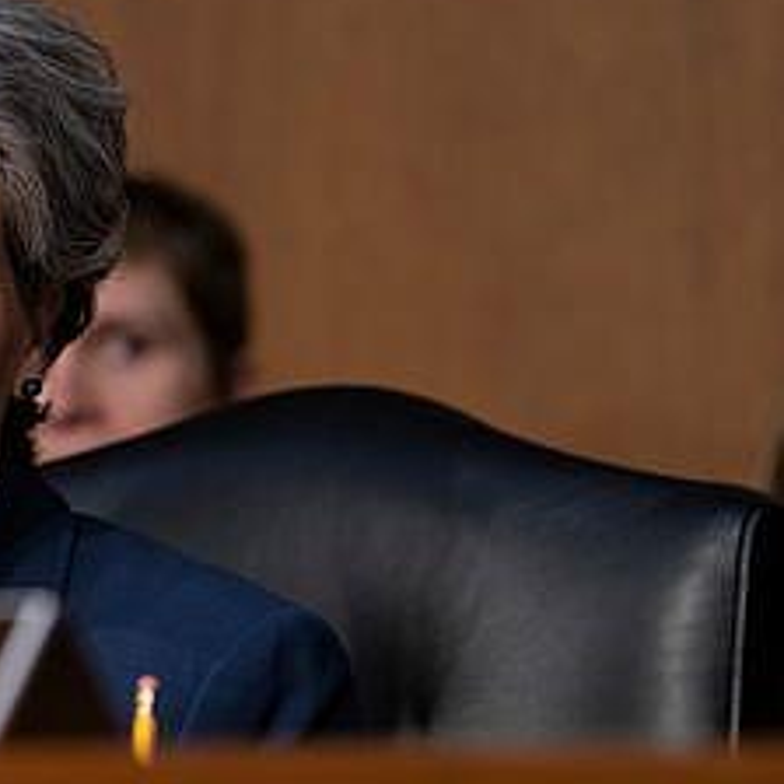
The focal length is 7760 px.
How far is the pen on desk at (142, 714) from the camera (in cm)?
447.4
